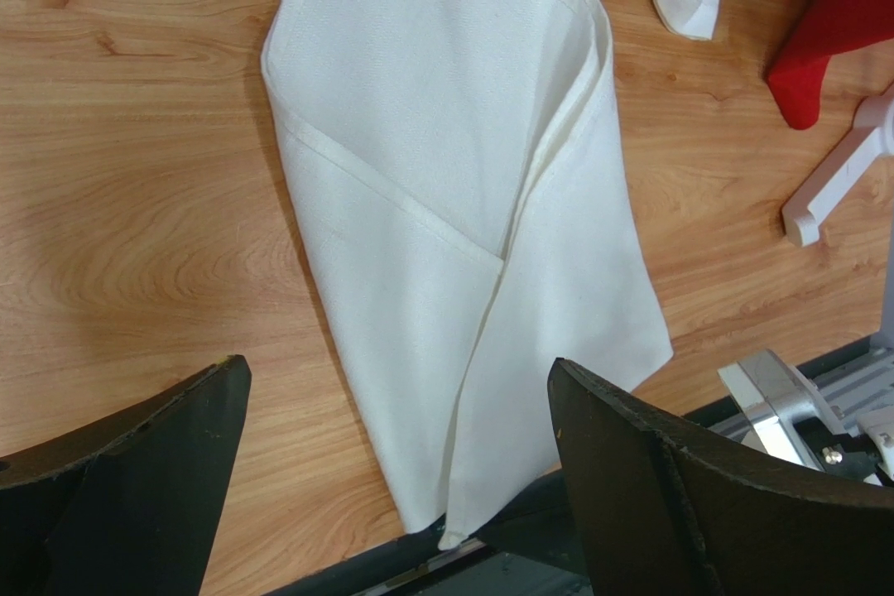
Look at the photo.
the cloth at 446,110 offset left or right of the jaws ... 2.3 cm to the right
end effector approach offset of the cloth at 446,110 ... 17.9 cm
